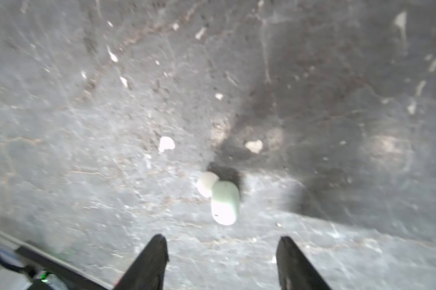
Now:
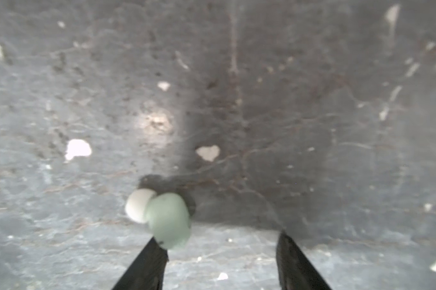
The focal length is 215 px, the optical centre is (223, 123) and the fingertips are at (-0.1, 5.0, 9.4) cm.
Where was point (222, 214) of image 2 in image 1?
[270, 200]
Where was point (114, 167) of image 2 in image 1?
[189, 157]
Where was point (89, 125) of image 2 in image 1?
[173, 126]
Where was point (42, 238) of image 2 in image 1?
[145, 209]
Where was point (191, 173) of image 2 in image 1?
[242, 163]
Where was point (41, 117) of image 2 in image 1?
[146, 122]
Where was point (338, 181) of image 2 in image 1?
[375, 173]
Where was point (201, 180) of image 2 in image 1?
[251, 169]
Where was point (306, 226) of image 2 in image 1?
[350, 217]
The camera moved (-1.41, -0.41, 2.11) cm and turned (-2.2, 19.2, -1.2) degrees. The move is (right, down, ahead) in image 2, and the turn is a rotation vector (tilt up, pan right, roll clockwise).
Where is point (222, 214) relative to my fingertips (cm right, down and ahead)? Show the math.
Same point in image 1: (270, 200)
Lens distortion: small
Corrected for the turn = (270, 200) rotated by (2.2, -19.2, 1.2) degrees = (195, 190)
Parallax in x = 195 - 222 = -27 px
Pixels from centre = 195 - 223 = -28 px
Depth = (focal length * move right - pixels from centre * move ahead) / parallax = (215 * (-1.41) - (-28) * 2.11) / (-27) = (-303.15 - (-59.08)) / (-27) = -244.07 / (-27) = 9.0 cm
Right of the camera ~ 0.0 cm
Down from the camera ~ 3.6 cm
Offset = (right, down, depth) - fingertips = (0.0, 3.6, 9.0) - (-0.1, 5.0, 9.4) = (0.1, -1.4, -0.4) cm
Would closing now pinch that exact spot? maybe
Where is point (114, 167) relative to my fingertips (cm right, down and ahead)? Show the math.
Same point in image 1: (189, 157)
Lens distortion: small
Corrected for the turn = (189, 157) rotated by (2.2, -19.2, 1.2) degrees = (107, 150)
Parallax in y = 150 - 167 = -17 px
Pixels from centre = 150 - 123 = 27 px
Depth = (focal length * move down - pixels from centre * move ahead) / parallax = (215 * (-0.41) - 27 * 2.11) / (-17) = (-88.15 - 56.97) / (-17) = -145.12 / (-17) = 8.5 cm
Right of the camera = (x - centre x) * depth / focal length = (114 - 223) * 8.5 / 215 = -4.3 cm
Down from the camera = (y - centre y) * depth / focal length = (167 - 123) * 8.5 / 215 = 1.7 cm
Offset = (right, down, depth) - fingertips = (-4.3, 1.7, 8.5) - (-0.1, 5.0, 9.4) = (-4.2, -3.3, -0.9) cm
Would closing now pinch that exact spot? no
